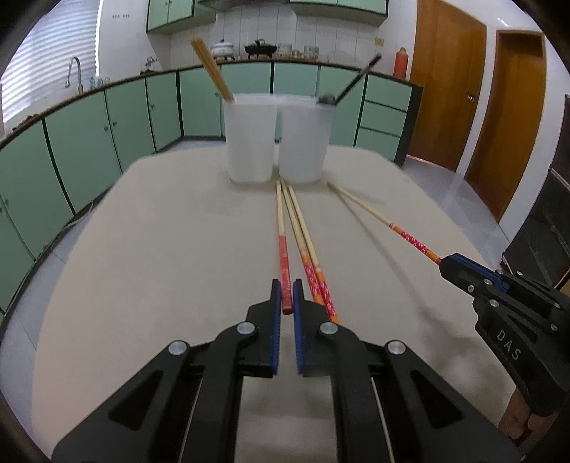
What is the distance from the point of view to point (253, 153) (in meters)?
0.287

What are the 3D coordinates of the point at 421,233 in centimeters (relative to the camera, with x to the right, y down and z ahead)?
(18.3, -0.1, 25.6)

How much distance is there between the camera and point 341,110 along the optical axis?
1.517m

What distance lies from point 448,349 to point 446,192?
1.949 meters

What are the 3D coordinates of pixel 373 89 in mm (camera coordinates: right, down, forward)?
(671, -1113, 1326)

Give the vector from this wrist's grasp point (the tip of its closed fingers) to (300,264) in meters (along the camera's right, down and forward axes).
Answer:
(0.014, -0.005, 0.078)

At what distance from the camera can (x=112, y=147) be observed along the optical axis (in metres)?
1.075

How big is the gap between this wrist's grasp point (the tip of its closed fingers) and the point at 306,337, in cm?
5.4

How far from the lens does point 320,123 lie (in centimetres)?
26.3

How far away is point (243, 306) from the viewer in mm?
171

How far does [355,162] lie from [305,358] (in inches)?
15.97

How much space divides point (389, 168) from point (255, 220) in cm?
31.5

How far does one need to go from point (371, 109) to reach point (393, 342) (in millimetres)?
1832

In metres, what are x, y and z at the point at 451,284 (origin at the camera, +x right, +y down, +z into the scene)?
(0.187, 0.058, 0.192)

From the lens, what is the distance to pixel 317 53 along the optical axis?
1.320 m

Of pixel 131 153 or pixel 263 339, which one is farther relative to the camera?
pixel 131 153

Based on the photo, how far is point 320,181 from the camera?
33.5 centimetres

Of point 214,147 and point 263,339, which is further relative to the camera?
point 214,147

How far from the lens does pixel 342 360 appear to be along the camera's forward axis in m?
0.062

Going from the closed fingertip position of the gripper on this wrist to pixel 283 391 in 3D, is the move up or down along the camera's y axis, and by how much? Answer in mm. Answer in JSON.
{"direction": "down", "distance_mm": 73}

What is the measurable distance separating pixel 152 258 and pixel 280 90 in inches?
69.57

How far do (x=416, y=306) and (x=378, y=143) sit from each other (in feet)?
5.873

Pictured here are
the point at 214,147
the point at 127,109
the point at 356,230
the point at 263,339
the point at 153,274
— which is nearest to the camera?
the point at 263,339

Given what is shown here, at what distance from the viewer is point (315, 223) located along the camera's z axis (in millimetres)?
256

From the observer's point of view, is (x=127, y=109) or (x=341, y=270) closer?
(x=341, y=270)

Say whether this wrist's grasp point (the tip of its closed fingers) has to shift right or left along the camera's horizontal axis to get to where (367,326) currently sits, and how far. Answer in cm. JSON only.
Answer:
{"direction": "right", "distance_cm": 6.7}

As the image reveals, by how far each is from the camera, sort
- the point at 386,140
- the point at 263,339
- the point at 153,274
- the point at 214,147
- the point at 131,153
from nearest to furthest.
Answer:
the point at 263,339 < the point at 153,274 < the point at 214,147 < the point at 131,153 < the point at 386,140
